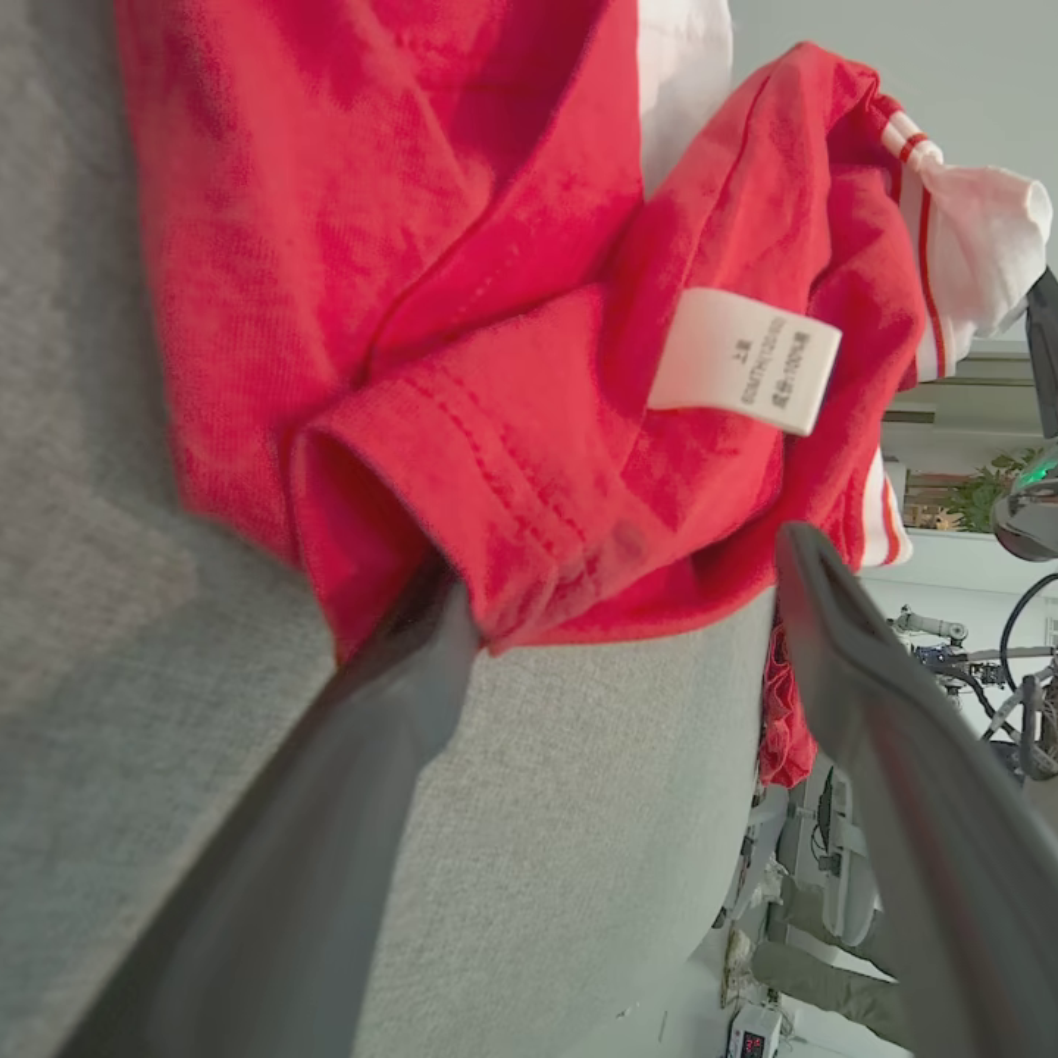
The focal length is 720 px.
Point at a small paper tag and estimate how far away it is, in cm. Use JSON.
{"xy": [747, 357], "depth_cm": 11.9}
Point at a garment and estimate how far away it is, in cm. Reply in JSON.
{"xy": [420, 262], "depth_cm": 8.8}
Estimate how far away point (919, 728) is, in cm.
7.1
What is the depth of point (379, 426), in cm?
7.6
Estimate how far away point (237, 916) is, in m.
0.056
